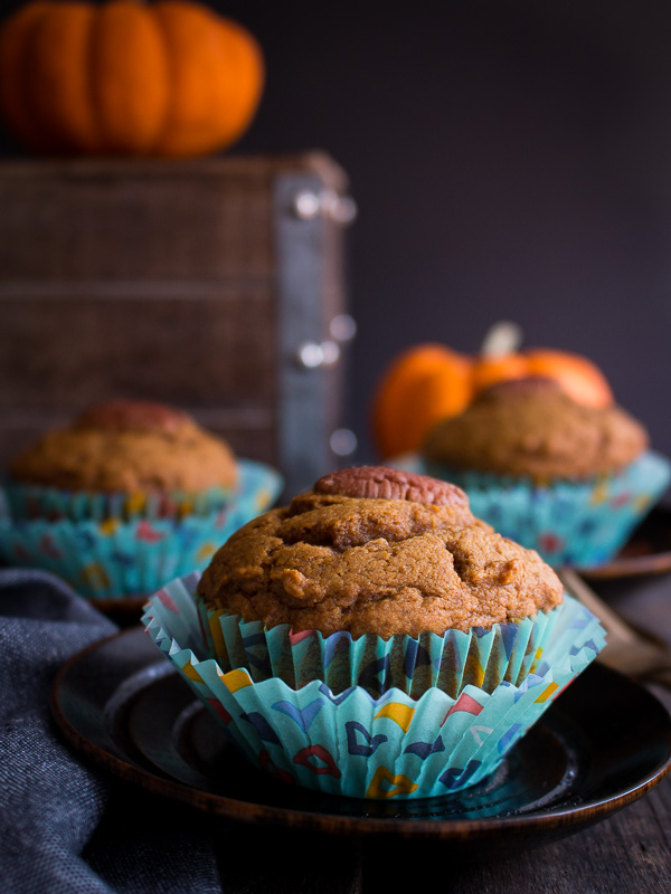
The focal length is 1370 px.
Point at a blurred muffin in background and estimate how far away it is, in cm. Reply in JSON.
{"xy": [124, 465], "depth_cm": 38.6}
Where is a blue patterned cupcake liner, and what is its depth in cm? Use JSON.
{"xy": [361, 717], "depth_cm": 25.0}
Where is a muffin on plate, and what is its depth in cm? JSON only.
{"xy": [375, 638], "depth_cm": 25.7}
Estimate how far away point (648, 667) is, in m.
0.308
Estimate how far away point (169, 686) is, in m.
0.285
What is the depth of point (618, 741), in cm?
26.4
